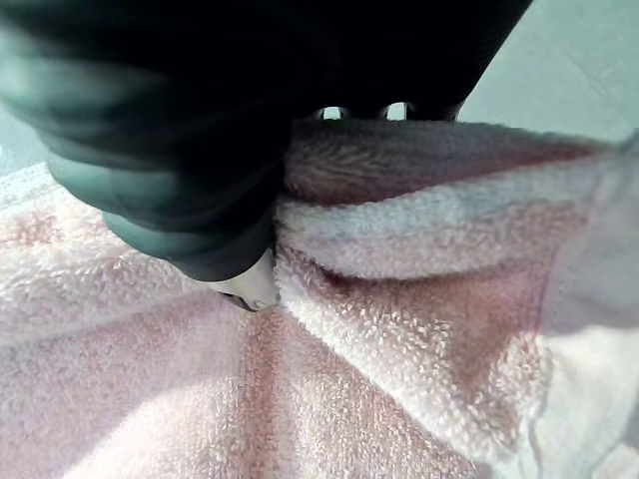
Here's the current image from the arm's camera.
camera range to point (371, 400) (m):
0.09
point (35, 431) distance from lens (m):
0.10
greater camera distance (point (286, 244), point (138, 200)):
point (286, 244)
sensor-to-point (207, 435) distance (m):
0.10
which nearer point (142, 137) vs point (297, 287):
point (142, 137)
